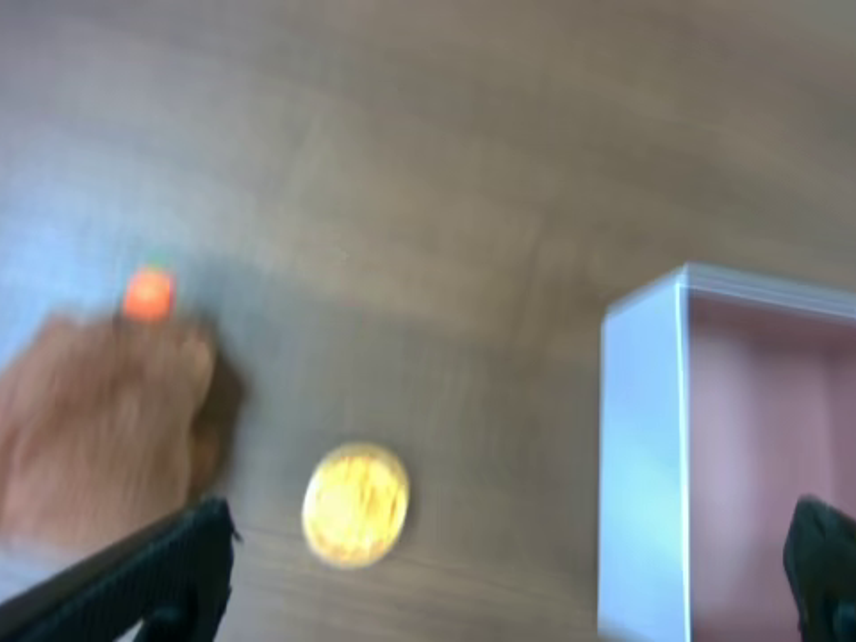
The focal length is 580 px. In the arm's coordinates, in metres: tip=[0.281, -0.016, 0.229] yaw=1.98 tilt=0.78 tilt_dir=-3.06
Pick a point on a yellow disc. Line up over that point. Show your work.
Yellow disc: at (355, 505)
Going straight down, the gripper lands at: (381, 495)
Gap right in the image ≈ -0.012 m
Gap up in the image ≈ -0.006 m
Image right, in the arm's axes = (cos(yaw), sin(yaw)) = (cos(1.98), sin(1.98)) = (-0.398, 0.917)
Image up, in the arm's axes = (-sin(yaw), cos(yaw)) = (-0.917, -0.398)
Move = gap right × image right + gap up × image up = -0.012 × (-0.398, 0.917) + (-0.006) × (-0.917, -0.398) = (0.010, -0.009) m
Target = tip + move = (0.281, -0.016) + (0.010, -0.009) = (0.291, -0.025) m
Length of the move = √(0.010² + (-0.009)²) = 0.013 m
Lined up before moving (within 0.02 m)? 0.013 < 0.02, so yes
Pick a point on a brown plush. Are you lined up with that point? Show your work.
Brown plush: at (81, 455)
Going straight down, the gripper lands at: (381, 495)
Gap right in the image ≈ -0.116 m
Gap up in the image ≈ 0.014 m
Image right, in the arm's axes = (cos(yaw), sin(yaw)) = (cos(1.98), sin(1.98)) = (-0.398, 0.917)
Image up, in the arm's axes = (-sin(yaw), cos(yaw)) = (-0.917, -0.398)
Move = gap right × image right + gap up × image up = -0.116 × (-0.398, 0.917) + 0.014 × (-0.917, -0.398) = (0.033, -0.112) m
Target = tip + move = (0.281, -0.016) + (0.033, -0.112) = (0.314, -0.128) m
Length of the move = √(0.033² + (-0.112)²) = 0.117 m
Lined up (within 0.02 m)? 0.117 ≥ 0.02, so no
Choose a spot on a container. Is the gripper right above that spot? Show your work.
Container: at (780, 386)
Going straight down, the gripper lands at: (381, 495)
Gap right in the image ≈ 0.285 m
Gap up in the image ≈ 0.077 m
Image right, in the arm's axes = (cos(yaw), sin(yaw)) = (cos(1.98), sin(1.98)) = (-0.398, 0.917)
Image up, in the arm's axes = (-sin(yaw), cos(yaw)) = (-0.917, -0.398)
Move = gap right × image right + gap up × image up = 0.285 × (-0.398, 0.917) + 0.077 × (-0.917, -0.398) = (-0.184, 0.231) m
Target = tip + move = (0.281, -0.016) + (-0.184, 0.231) = (0.097, 0.215) m
Length of the move = √((-0.184)² + 0.231²) = 0.295 m
Lined up (within 0.02 m)? 0.295 ≥ 0.02, so no
